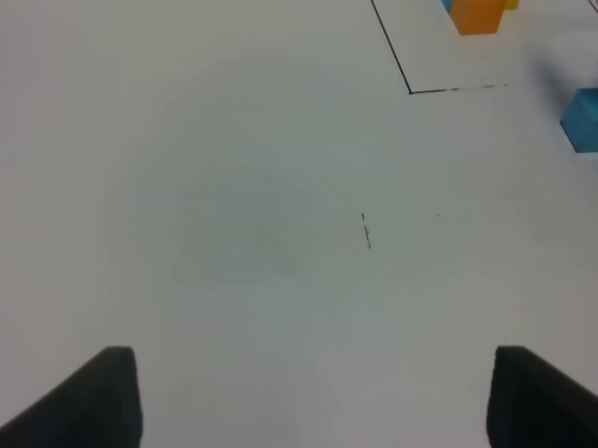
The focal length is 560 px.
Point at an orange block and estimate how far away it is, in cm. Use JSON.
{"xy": [474, 16], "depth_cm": 57.5}
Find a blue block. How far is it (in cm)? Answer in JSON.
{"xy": [580, 120], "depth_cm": 48.6}
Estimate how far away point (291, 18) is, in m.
0.598
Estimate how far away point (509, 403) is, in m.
0.106
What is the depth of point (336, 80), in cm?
54.2
